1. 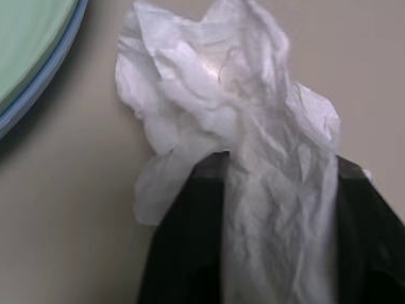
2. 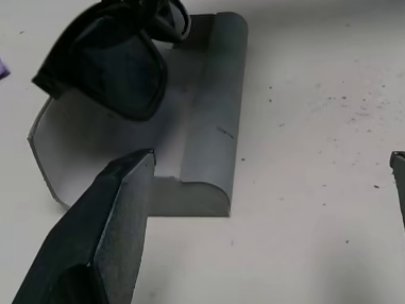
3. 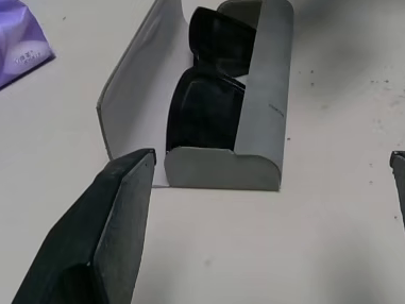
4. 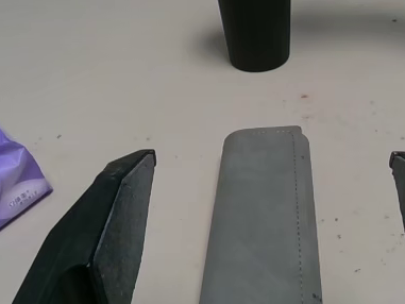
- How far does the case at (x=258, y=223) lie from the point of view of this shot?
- 223 mm
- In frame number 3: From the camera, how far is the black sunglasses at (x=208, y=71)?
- 235 mm
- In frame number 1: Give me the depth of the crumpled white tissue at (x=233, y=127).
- 104 mm
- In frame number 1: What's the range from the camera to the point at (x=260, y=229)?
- 93 mm
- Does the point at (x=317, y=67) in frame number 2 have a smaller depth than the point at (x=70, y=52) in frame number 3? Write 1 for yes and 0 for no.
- 1
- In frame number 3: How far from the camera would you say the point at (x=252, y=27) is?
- 288 mm
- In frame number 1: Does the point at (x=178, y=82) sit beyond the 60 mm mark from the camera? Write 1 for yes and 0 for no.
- 1
